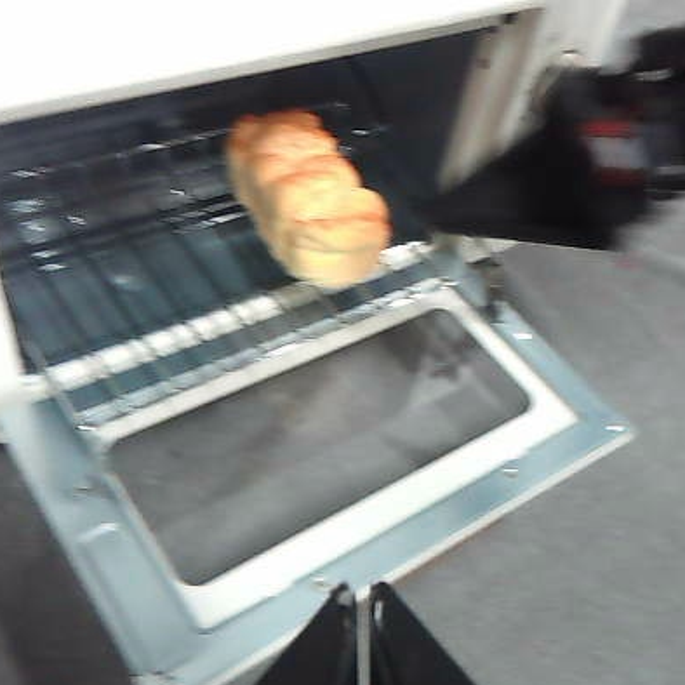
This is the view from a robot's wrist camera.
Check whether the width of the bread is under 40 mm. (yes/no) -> No
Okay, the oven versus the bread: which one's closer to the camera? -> The oven
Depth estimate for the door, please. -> 382 mm
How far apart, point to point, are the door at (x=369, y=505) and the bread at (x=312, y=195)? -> 159 mm
